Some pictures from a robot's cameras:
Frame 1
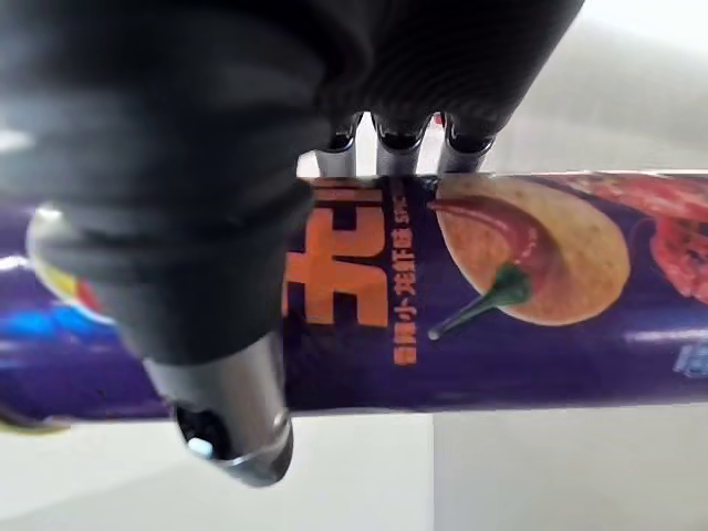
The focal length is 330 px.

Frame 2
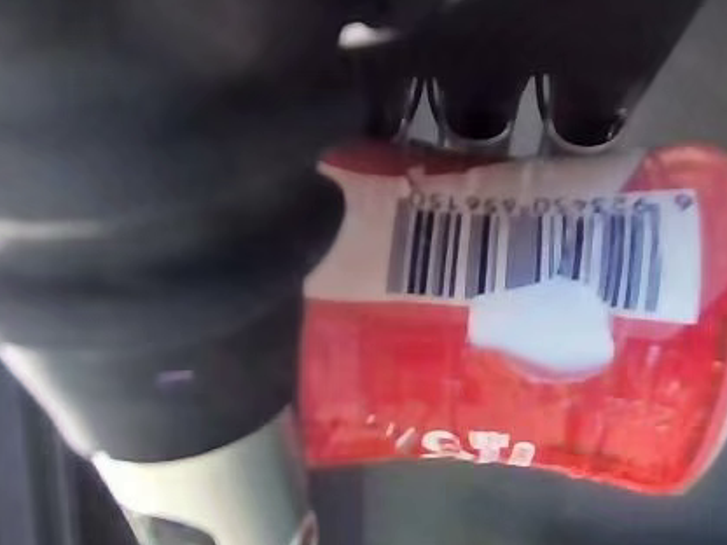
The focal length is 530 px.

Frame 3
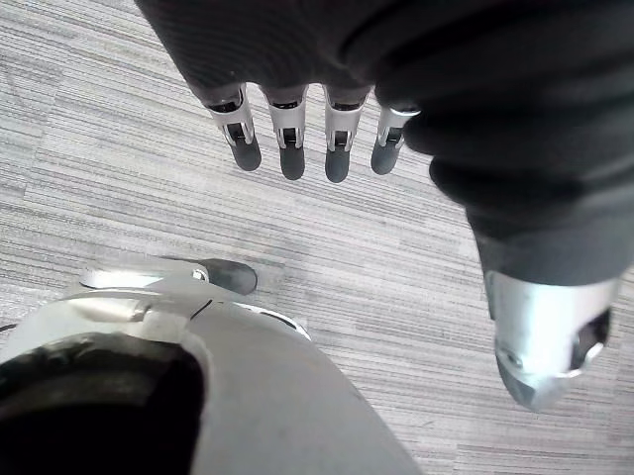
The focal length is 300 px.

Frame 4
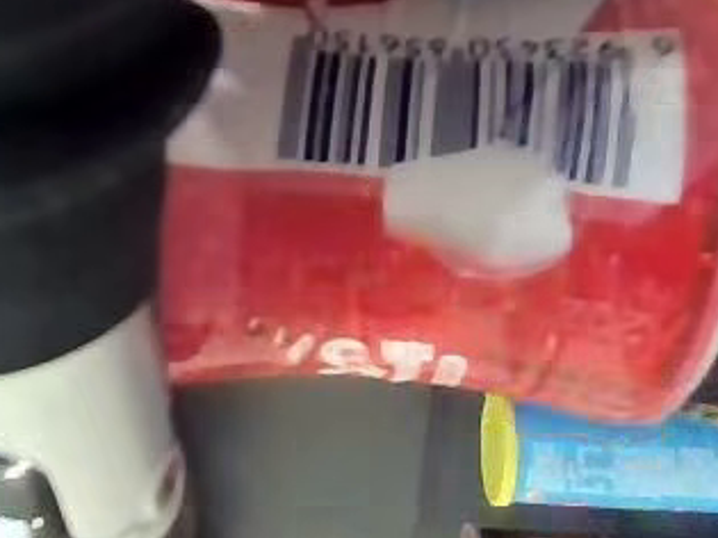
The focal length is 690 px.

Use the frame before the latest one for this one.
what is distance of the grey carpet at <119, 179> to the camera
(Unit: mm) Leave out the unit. 552
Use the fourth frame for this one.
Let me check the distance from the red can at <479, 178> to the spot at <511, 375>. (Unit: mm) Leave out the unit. 27
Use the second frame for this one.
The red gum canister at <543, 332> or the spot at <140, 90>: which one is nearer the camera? spot at <140, 90>
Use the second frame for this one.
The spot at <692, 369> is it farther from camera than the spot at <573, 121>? no
